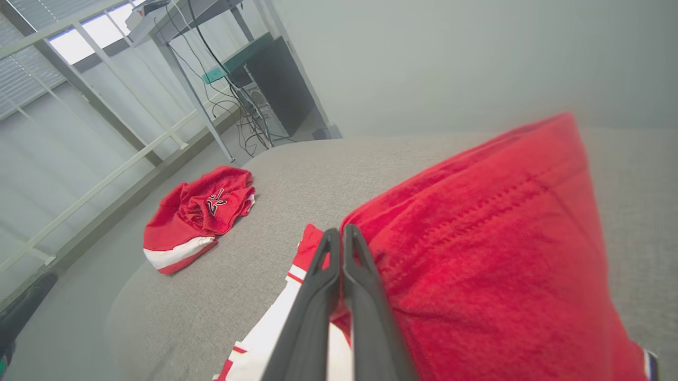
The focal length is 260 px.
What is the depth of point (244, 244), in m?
0.356
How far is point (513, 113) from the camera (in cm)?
56.7
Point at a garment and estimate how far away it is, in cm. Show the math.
Position in the image: (201, 208)
Endpoints: (145, 254), (250, 174)
Apparent span = sqrt((250 - 145)^2 + (254 - 174)^2) = 132 px
Real span ≈ 21.2 cm
Distance from the camera = focal length * real span / apparent span = 260 * 21.2 / 132 = 41.8 cm
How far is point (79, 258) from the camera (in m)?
1.640
